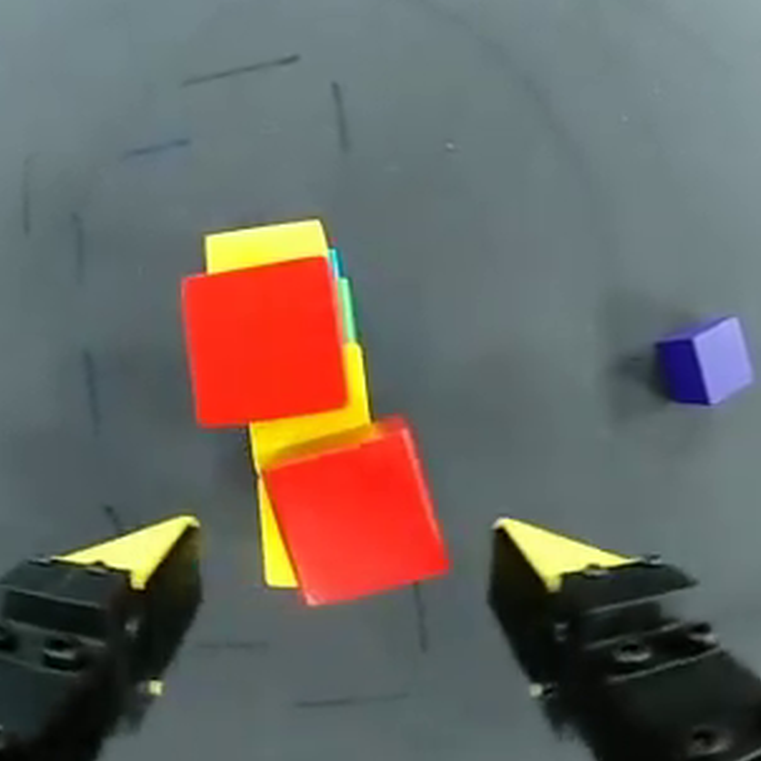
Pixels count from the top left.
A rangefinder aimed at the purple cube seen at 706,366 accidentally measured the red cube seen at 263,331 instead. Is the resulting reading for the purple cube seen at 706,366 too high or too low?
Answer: too low
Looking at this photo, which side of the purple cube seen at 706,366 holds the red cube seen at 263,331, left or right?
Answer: left
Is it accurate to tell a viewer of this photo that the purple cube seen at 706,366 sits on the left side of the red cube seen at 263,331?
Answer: no
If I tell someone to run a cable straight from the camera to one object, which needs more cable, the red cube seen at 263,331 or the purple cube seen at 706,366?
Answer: the purple cube
